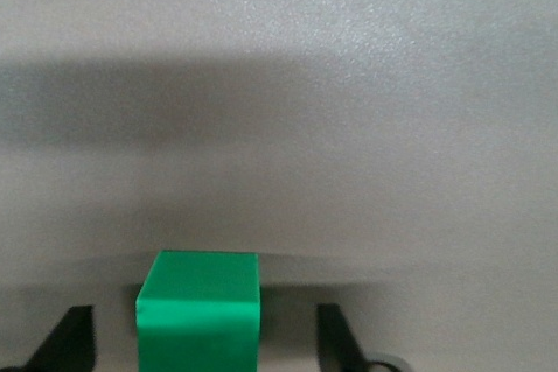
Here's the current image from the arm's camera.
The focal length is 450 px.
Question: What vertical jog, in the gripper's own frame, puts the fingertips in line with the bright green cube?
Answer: 2.3 centimeters up.

